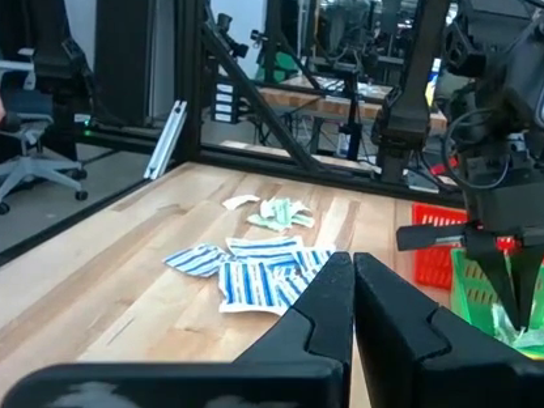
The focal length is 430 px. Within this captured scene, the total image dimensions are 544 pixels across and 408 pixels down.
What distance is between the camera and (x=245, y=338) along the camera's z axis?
357 mm

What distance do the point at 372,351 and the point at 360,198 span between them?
62.1cm

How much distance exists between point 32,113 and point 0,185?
61.3cm

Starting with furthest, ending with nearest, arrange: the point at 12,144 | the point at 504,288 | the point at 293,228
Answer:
the point at 12,144
the point at 293,228
the point at 504,288

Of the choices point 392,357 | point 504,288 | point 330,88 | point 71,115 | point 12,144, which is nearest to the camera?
point 392,357

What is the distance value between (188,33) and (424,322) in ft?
2.382

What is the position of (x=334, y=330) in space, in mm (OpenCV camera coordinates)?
(10, 20, 67)

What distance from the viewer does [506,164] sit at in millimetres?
311

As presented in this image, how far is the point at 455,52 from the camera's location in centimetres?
35.0

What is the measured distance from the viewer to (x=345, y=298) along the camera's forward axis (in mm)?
79

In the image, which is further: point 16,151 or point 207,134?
point 16,151

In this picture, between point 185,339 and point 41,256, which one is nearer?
point 185,339

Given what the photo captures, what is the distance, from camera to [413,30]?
1.914 feet

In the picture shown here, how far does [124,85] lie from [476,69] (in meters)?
3.714

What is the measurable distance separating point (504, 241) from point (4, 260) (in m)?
0.458

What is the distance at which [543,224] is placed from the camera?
0.298 m

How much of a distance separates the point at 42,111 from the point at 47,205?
0.510 metres

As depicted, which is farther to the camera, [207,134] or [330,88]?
[330,88]

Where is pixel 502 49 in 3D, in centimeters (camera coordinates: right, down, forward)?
(18.7, -12.6, 32.5)

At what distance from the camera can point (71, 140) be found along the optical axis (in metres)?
0.846

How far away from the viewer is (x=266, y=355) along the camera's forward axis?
61 millimetres

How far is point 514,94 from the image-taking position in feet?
0.871

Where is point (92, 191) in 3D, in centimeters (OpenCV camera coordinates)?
(-104.1, -7.4, 263.5)
